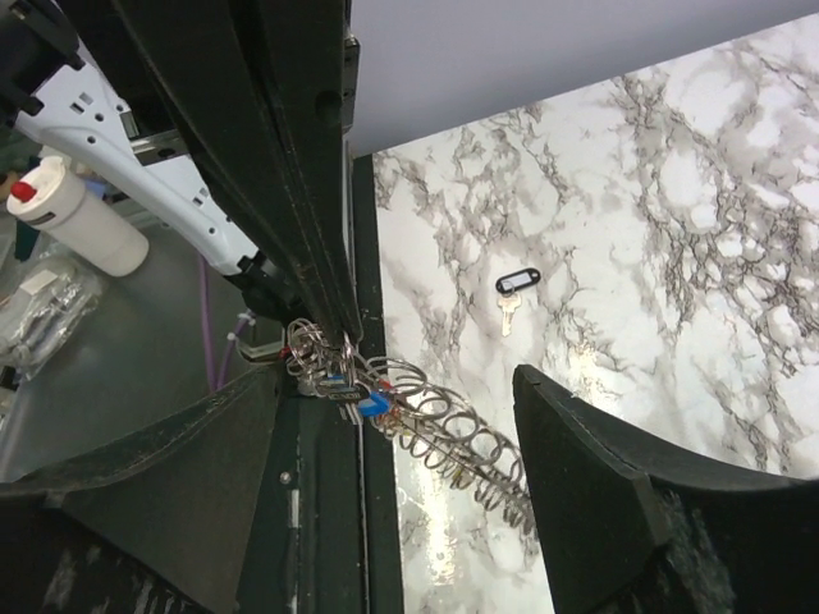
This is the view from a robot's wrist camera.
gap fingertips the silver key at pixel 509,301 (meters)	0.399
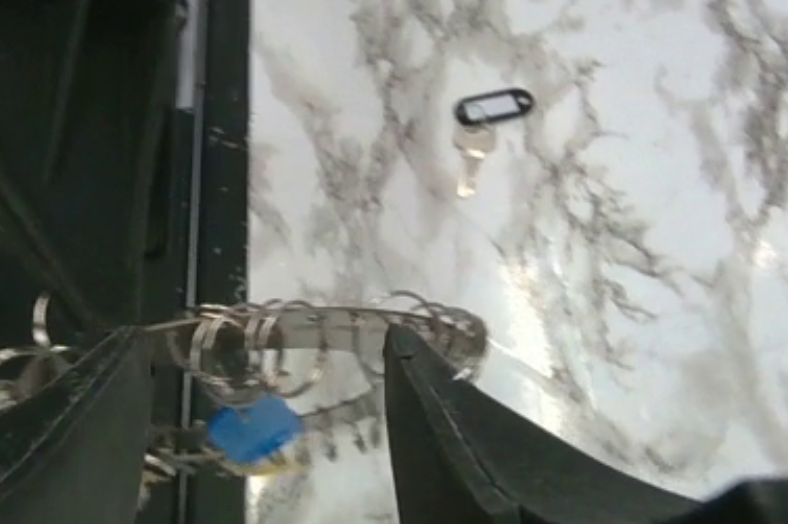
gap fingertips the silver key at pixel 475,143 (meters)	0.374
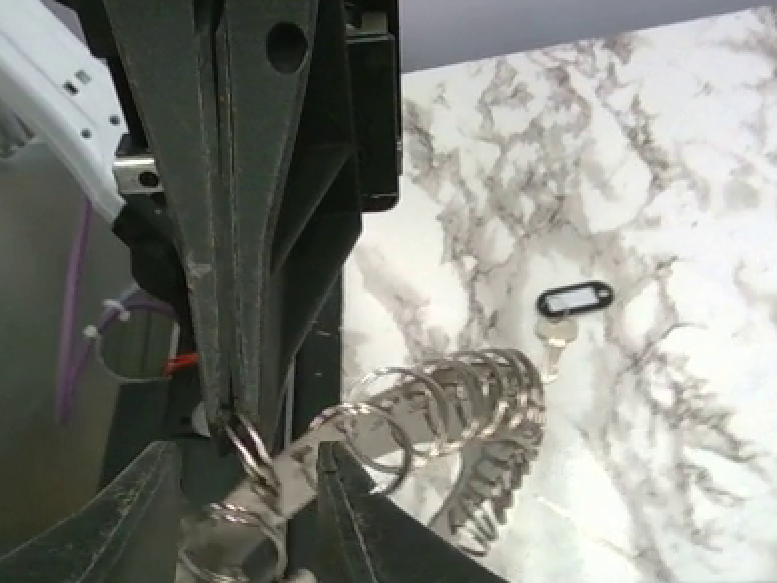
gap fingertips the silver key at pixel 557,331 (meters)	0.402
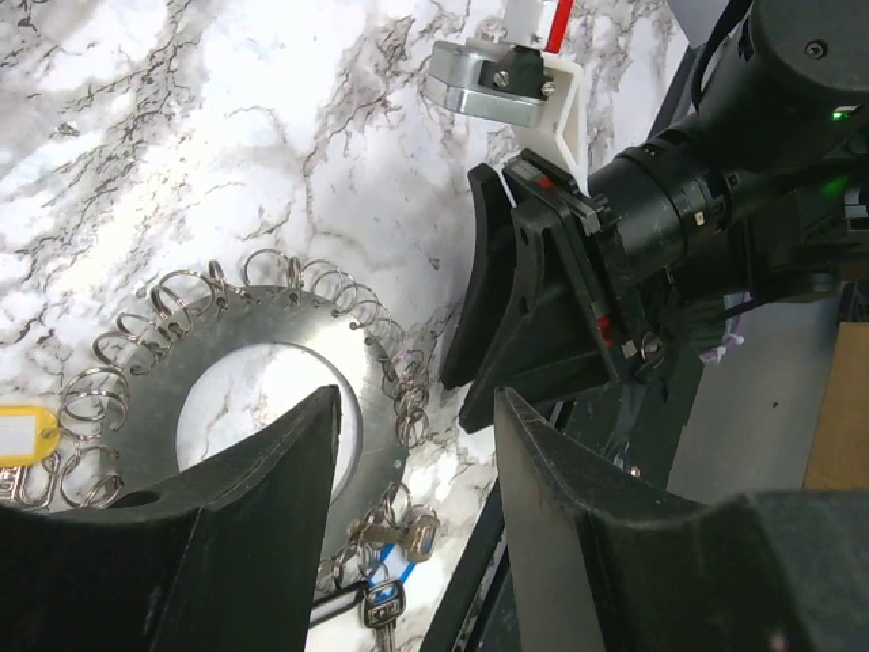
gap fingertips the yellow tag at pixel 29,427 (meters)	0.152
